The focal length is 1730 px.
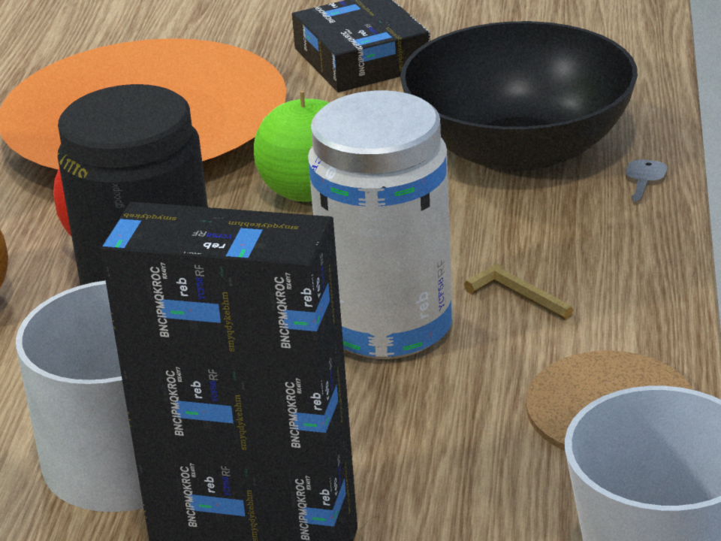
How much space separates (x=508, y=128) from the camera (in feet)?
3.384

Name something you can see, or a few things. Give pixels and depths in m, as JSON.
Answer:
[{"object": "bowl", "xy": [522, 91], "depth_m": 1.154}]

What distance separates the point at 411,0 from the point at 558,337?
45.1 cm

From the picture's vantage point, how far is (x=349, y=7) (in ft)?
4.073

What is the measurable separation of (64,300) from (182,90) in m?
0.368

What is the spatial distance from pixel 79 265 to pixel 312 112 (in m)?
0.188

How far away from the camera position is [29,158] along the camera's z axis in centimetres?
110.1

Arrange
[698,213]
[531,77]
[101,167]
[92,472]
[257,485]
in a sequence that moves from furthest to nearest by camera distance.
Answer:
1. [531,77]
2. [698,213]
3. [101,167]
4. [92,472]
5. [257,485]

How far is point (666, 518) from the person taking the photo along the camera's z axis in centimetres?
70.6

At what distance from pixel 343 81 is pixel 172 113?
0.991ft

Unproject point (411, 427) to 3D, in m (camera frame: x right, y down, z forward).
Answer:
(0.026, 0.080, 0.883)

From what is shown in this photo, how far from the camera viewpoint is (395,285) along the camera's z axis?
90.0 cm

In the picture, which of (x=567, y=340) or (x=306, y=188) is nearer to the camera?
(x=567, y=340)

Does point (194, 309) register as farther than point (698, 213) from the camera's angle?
No

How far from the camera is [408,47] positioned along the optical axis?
120.0 centimetres

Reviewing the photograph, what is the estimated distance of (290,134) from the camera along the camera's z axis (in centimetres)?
103.8

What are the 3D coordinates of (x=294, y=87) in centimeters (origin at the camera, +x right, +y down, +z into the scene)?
(-4.6, -12.7, 120.6)

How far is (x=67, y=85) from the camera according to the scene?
1201 mm
